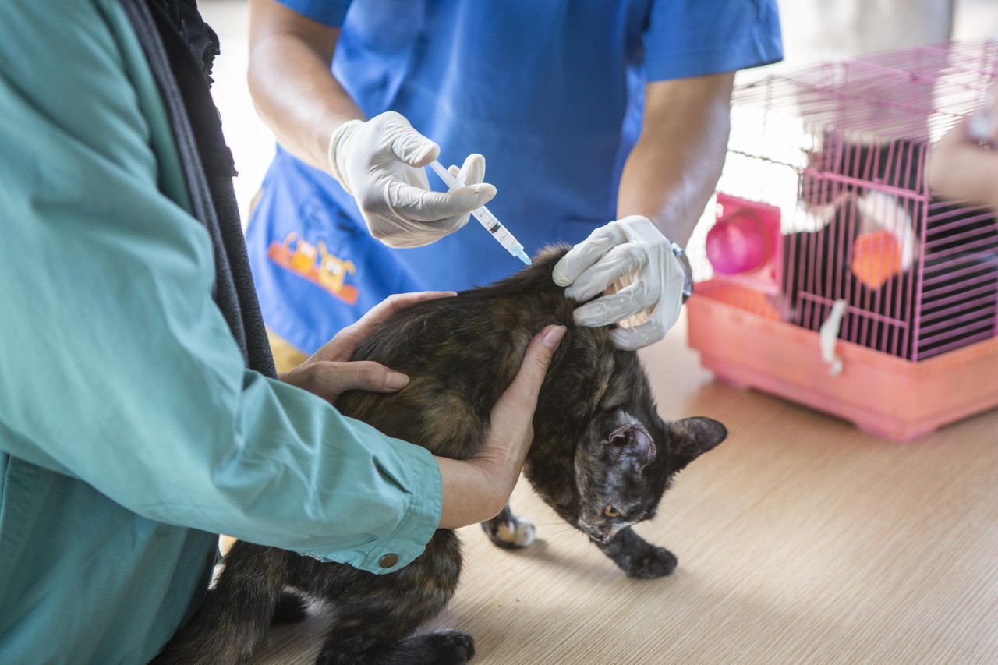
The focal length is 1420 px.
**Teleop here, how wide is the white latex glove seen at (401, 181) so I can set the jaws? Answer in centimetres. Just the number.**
8.4

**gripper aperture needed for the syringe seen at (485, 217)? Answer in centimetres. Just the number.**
1.1

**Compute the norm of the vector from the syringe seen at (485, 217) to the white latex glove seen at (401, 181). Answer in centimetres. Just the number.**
7.0

